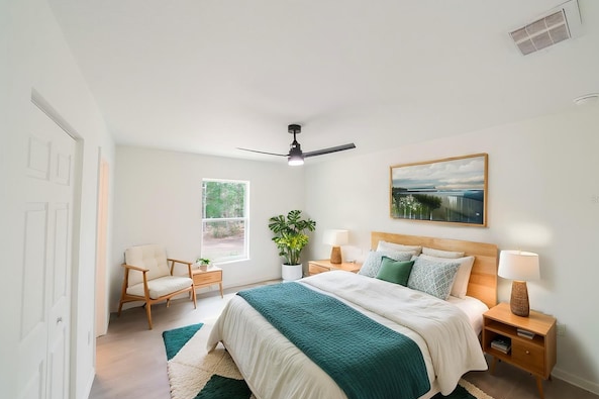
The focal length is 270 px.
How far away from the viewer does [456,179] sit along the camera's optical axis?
323cm

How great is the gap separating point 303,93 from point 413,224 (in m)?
2.56

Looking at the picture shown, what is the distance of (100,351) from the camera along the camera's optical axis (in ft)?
9.40

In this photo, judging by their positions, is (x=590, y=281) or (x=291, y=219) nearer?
(x=590, y=281)

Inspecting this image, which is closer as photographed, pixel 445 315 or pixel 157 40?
pixel 157 40

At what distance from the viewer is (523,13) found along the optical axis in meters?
1.21

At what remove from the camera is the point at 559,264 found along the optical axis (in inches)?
96.4

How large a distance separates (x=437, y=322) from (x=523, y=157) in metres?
1.95

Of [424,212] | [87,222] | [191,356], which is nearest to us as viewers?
[87,222]

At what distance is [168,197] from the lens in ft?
14.2

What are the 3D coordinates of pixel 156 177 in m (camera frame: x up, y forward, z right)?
(0.35, 4.23, -2.26)

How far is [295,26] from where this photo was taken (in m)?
1.32

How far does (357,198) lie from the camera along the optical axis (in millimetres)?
4565

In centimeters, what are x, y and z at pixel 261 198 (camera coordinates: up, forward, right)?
(2, 531, -76)

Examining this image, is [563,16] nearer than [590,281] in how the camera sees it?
Yes

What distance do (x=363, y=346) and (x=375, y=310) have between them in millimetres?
625

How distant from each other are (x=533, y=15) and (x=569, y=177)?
1.95 m

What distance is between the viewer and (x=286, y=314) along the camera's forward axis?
2.33 meters

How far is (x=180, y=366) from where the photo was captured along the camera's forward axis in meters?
2.60

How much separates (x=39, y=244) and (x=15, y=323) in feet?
1.29

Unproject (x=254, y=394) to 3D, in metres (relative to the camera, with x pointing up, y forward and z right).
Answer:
(-1.54, 2.11, -0.36)

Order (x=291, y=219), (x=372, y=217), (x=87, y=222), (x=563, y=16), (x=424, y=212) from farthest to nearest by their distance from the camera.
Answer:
(x=291, y=219)
(x=372, y=217)
(x=424, y=212)
(x=87, y=222)
(x=563, y=16)

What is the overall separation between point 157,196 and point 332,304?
10.7 ft
